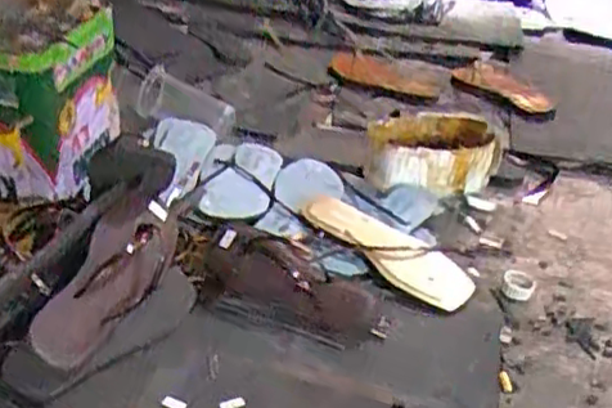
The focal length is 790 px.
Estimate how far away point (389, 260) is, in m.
1.04
